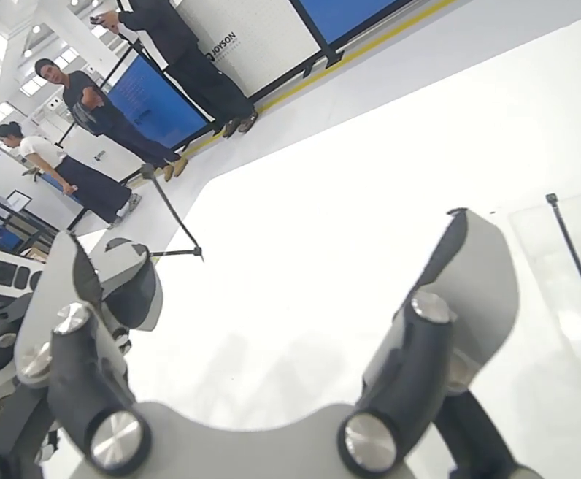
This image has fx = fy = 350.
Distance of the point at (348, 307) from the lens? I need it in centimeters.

30.9 centimeters

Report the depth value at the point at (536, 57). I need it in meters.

0.343 meters

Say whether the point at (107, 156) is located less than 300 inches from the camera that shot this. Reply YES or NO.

YES

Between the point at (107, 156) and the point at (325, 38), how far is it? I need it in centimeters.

301.6 centimeters

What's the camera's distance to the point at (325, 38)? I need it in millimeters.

2266 millimeters

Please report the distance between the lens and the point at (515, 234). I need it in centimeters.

25.8 centimeters

